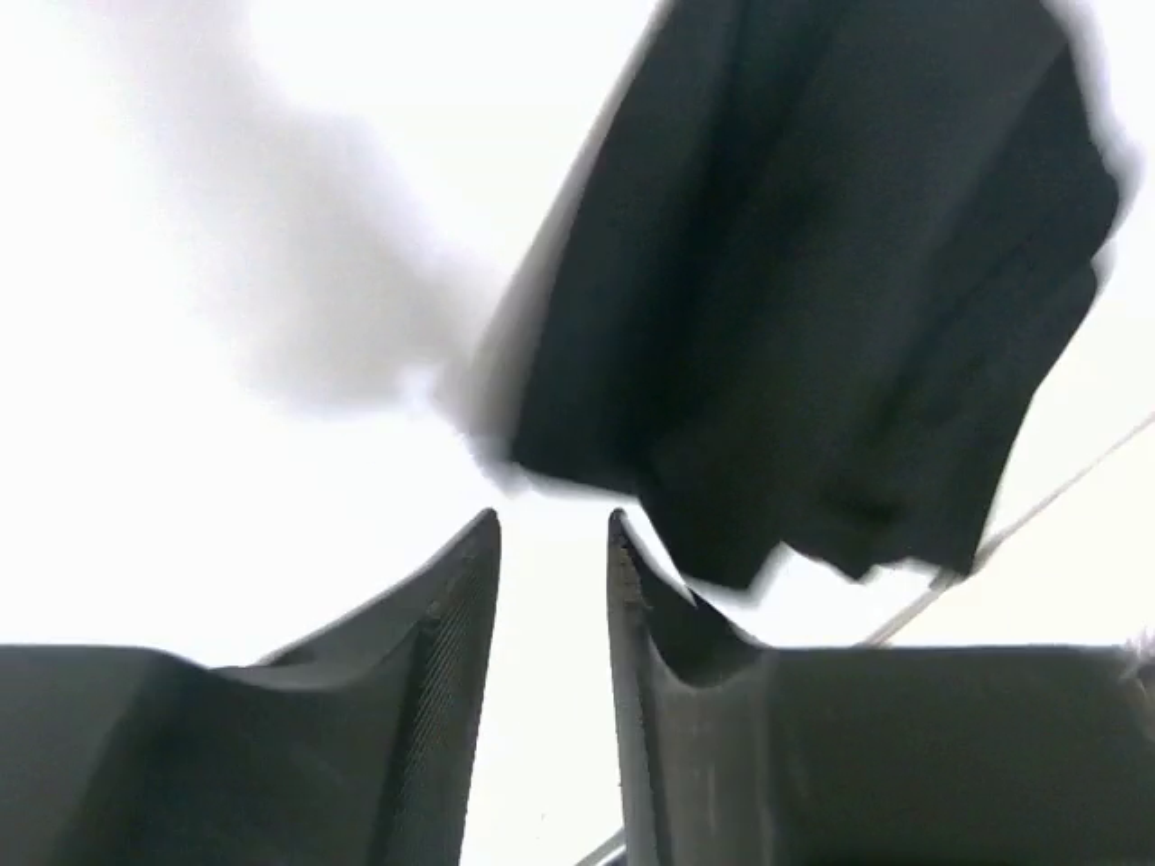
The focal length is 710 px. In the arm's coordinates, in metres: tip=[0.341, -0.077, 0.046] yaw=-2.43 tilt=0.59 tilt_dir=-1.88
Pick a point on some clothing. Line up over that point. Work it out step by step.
Clothing: pixel (816, 287)
Where the gripper would land: (479, 433)
Offset right in the image ≈ 0.081 m
Offset up in the image ≈ 0.033 m
Image right, in the arm's axes = (cos(yaw), sin(yaw)) = (cos(-2.43), sin(-2.43)) = (-0.757, -0.653)
Image up, in the arm's axes = (-sin(yaw), cos(yaw)) = (0.653, -0.757)
Move = offset right · image right + offset up · image up = 0.081 · (-0.757, -0.653) + 0.033 · (0.653, -0.757) = (-0.040, -0.078) m
New position = tip + move = (0.341, -0.077) + (-0.040, -0.078) = (0.301, -0.155) m
Length of the move = √((-0.040)² + (-0.078)²) = 0.088 m
Lined up before moving (within 0.02 m)? 0.088 ≥ 0.02, so no
